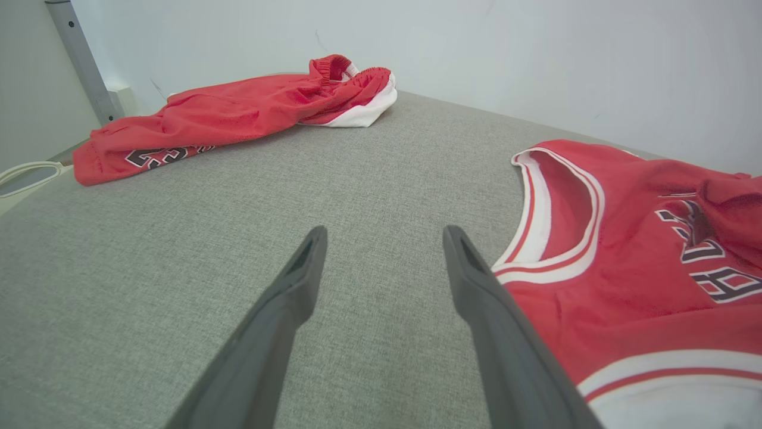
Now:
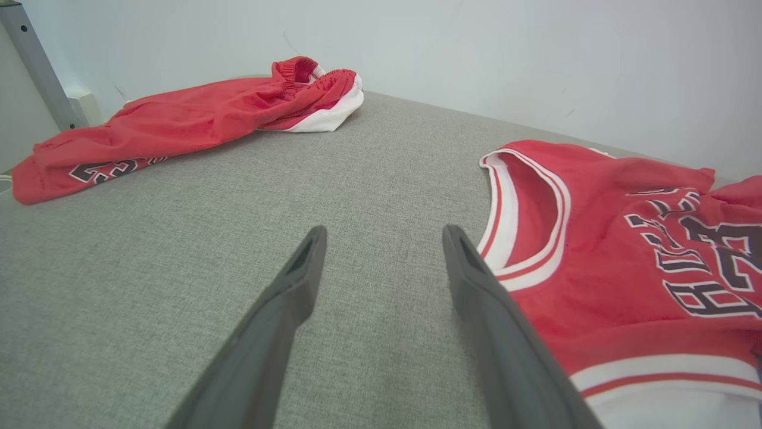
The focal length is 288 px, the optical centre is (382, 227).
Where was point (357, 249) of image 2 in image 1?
[396, 238]
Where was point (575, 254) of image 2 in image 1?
[608, 251]
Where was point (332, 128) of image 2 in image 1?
[367, 124]
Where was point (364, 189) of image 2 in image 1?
[400, 182]
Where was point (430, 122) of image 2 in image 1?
[460, 120]
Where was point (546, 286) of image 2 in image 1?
[581, 279]
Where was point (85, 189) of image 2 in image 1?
[139, 173]
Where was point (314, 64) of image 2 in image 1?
[348, 62]
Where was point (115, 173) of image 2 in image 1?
[167, 159]
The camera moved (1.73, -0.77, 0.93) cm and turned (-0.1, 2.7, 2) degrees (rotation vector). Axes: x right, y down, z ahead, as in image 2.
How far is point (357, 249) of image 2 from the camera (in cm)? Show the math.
In image 1: (396, 238)
Lens distortion: small
Corrected for the turn = (396, 238) rotated by (0.1, -2.7, -2) degrees = (383, 237)
Parallax in x = 383 − 357 = 26 px
Pixels from centre = 383 − 382 = 1 px
Depth = (focal length × move right − pixels from centre × move ahead) / parallax = (288 × 1.73 − 1 × 0.93) / 26 = (498.24 − 0.93) / 26 = 497.31 / 26 = 19.1 cm
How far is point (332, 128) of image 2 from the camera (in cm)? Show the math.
In image 1: (367, 124)
Lens distortion: small
Corrected for the turn = (367, 124) rotated by (0.1, -2.7, -2) degrees = (350, 124)
Parallax in x = 350 − 332 = 18 px
Pixels from centre = 350 − 382 = -32 px
Depth = (focal length × move right − pixels from centre × move ahead) / parallax = (288 × 1.73 − (-32) × 0.93) / 18 = (498.24 − (-29.76)) / 18 = 528 / 18 = 29.3 cm
